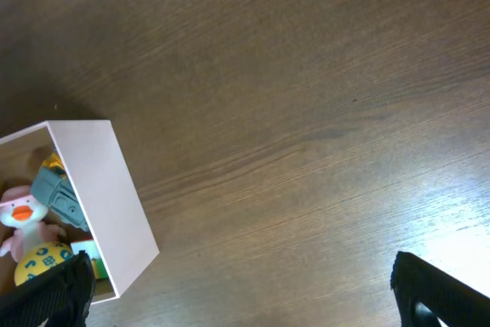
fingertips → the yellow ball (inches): 12.9
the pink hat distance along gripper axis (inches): 9.6
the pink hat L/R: left
